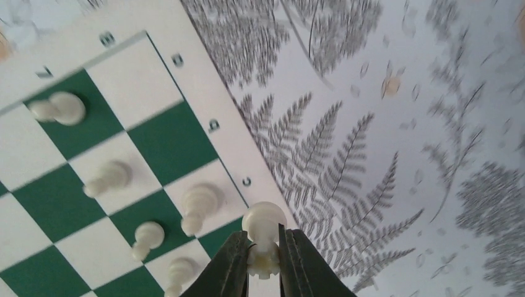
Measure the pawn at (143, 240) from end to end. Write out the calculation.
Real span: about 2.1 cm
Edge pixels: (131, 251), (160, 225)
Apparent span = sqrt((160 - 131)^2 + (251 - 225)^2) = 39 px
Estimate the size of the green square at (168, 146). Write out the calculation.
Real span: about 3.6 cm
Edge pixels: (145, 159), (202, 128)
Apparent span = sqrt((202 - 145)^2 + (159 - 128)^2) = 65 px
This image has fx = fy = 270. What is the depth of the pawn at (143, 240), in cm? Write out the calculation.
Depth = focal length * real span / apparent span = 270 * 2.1 / 39 = 14.5 cm
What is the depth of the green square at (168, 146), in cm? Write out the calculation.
Depth = focal length * real span / apparent span = 270 * 3.6 / 65 = 15.0 cm
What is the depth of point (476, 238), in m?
0.174
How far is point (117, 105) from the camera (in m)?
0.139
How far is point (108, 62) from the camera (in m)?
0.134
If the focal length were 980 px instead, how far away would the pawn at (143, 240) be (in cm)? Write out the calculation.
Depth = focal length * real span / apparent span = 980 * 2.1 / 39 = 52.8 cm
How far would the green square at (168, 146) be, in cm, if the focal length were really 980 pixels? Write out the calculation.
Depth = focal length * real span / apparent span = 980 * 3.6 / 65 = 54.3 cm
